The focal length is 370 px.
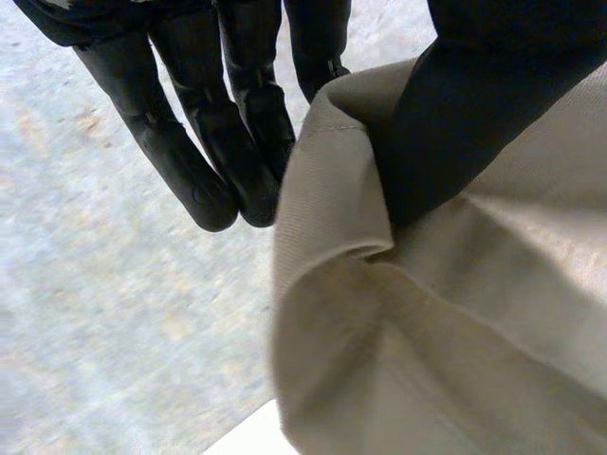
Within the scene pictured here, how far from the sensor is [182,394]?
45.2 centimetres

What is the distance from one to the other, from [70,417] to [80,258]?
185 millimetres

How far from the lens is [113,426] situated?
17.10 inches

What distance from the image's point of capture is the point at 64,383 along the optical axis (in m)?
0.42

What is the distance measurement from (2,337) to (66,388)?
0.09 meters

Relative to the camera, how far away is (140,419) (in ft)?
1.45

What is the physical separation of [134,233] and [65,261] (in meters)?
0.08

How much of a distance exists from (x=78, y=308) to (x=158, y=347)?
0.328 feet

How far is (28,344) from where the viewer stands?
1.346ft

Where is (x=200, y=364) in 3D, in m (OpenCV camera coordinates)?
(-0.128, 0.165, 0.456)

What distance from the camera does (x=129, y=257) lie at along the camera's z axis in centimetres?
42.8

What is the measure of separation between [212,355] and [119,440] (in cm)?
14.3

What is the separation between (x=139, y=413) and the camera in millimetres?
440

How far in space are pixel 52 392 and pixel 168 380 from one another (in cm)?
12.5

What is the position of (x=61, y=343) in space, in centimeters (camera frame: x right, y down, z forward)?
(-27.5, 12.8, 41.7)

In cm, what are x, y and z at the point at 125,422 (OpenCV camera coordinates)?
(-21.2, 22.7, 43.7)

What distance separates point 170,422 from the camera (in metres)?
0.45

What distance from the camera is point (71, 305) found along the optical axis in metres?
0.42
